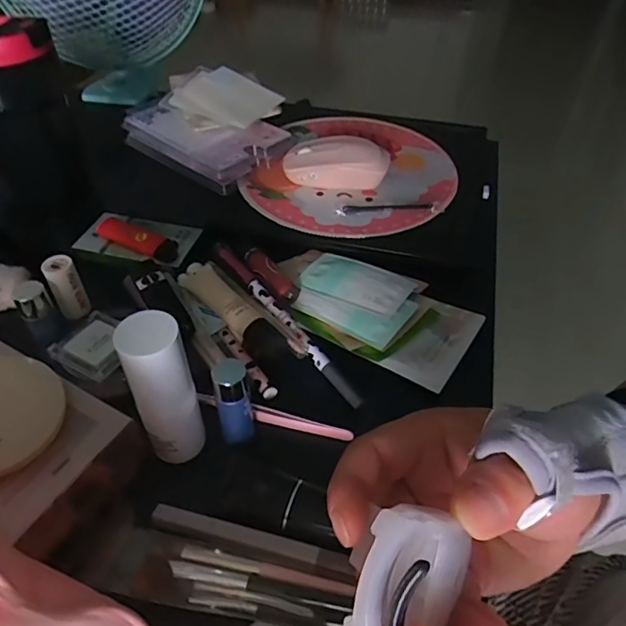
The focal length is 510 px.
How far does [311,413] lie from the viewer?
339 millimetres

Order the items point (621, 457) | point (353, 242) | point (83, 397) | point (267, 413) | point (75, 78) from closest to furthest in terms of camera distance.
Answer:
point (621, 457) → point (83, 397) → point (267, 413) → point (353, 242) → point (75, 78)

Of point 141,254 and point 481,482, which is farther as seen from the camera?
point 141,254

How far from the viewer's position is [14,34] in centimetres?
38.8

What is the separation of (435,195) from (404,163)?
0.06 meters

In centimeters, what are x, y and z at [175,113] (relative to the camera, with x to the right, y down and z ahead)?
(-13.8, -19.9, 50.8)

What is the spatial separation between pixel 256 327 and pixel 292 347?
0.093 ft

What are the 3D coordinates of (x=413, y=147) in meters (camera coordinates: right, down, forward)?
(0.103, -0.171, 0.524)

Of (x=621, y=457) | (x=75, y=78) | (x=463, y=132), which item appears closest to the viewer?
(x=621, y=457)

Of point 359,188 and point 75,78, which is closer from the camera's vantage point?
point 359,188

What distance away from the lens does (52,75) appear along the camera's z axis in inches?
17.37

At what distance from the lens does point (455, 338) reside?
0.38 metres

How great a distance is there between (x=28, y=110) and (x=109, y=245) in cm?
13.6

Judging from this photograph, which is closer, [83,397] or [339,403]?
[83,397]

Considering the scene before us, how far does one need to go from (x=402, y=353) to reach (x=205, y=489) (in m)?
0.16

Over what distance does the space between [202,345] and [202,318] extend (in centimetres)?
2.8

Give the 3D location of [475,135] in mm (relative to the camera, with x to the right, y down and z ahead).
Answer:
(177, -193, 553)

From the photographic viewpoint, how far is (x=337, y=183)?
46.6cm

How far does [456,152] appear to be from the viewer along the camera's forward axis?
1.723 feet

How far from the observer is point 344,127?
55.9 centimetres

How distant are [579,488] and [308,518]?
0.468ft

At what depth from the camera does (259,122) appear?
52.1 cm

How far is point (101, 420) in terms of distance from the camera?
0.951 ft
